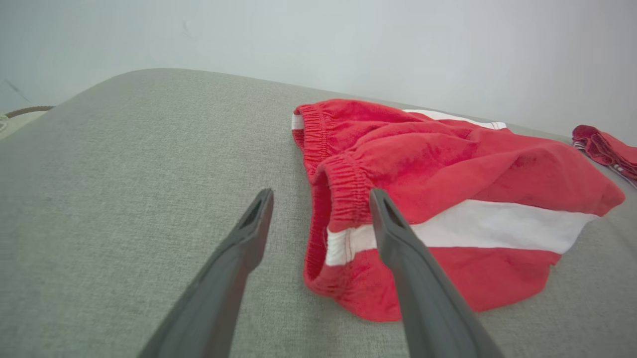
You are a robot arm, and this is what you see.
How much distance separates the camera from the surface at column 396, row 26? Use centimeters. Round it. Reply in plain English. Along the camera's viewing axis, the surface at column 396, row 26 is 48 centimeters out.
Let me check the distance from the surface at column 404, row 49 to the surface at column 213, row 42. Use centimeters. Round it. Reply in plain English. The distance of the surface at column 404, row 49 from the surface at column 213, row 42 is about 39 centimeters.
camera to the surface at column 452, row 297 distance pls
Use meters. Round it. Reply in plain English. The surface at column 452, row 297 is at a depth of 0.06 meters.
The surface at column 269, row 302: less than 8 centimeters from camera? no
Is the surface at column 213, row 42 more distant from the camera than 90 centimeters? no
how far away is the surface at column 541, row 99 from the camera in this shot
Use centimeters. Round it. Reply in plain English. In camera coordinates, the surface at column 541, row 99 has a depth of 57 centimeters.
